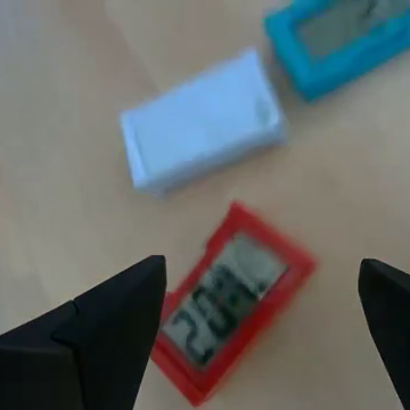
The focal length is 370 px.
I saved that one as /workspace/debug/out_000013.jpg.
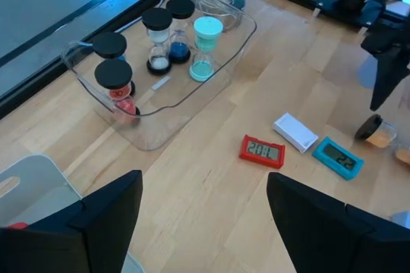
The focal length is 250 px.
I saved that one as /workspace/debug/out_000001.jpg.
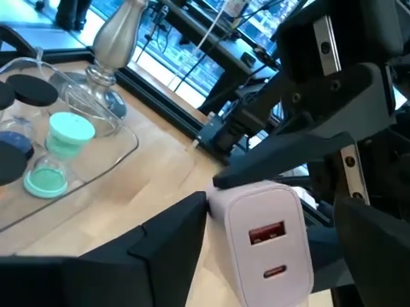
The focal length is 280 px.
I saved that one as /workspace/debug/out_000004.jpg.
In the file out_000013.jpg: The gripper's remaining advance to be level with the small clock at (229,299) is 1.2 centimeters.
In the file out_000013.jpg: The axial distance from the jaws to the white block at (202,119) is 4.7 centimeters.
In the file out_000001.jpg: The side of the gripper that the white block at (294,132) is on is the right.
